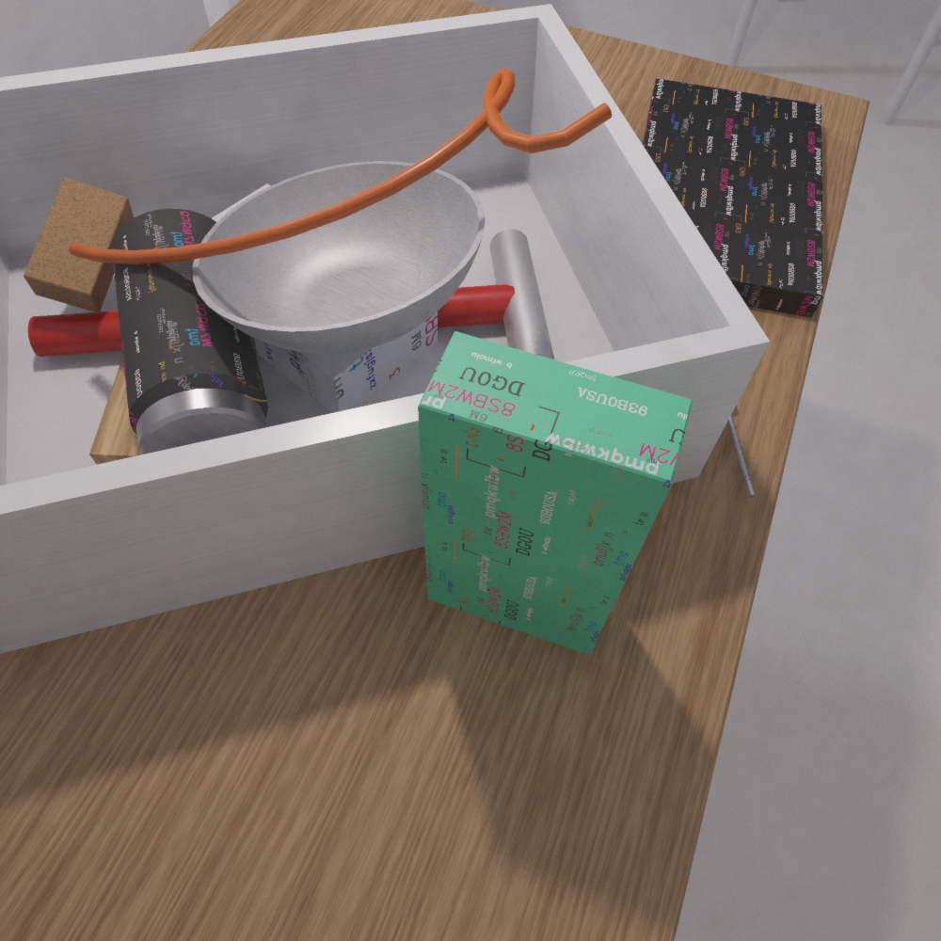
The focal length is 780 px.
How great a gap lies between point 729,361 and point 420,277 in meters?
0.171

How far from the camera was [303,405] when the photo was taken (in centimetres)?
47.7

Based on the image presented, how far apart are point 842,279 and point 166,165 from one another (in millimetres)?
1363

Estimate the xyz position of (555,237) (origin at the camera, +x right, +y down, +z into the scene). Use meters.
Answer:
(0.062, -0.168, 0.562)

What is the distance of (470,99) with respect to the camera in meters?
0.534

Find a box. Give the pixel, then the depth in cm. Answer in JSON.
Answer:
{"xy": [81, 225], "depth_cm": 46.2}

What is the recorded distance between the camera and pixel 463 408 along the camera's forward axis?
26.8cm

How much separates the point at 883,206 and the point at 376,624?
5.382 ft

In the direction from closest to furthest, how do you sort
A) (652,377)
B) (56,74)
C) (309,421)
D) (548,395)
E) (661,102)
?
1. (548,395)
2. (309,421)
3. (652,377)
4. (56,74)
5. (661,102)

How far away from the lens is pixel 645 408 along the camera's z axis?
27.0cm

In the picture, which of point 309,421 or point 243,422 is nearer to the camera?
point 309,421

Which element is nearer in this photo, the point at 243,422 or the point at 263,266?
the point at 243,422

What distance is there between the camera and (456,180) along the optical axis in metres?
0.414

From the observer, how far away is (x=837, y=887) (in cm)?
95.0

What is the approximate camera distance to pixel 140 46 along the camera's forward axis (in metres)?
0.800

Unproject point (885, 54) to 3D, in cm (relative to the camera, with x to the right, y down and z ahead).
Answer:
(102.4, -102.9, 192.2)

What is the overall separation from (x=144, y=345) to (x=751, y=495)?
0.335 meters

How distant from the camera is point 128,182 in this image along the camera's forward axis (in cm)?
51.2
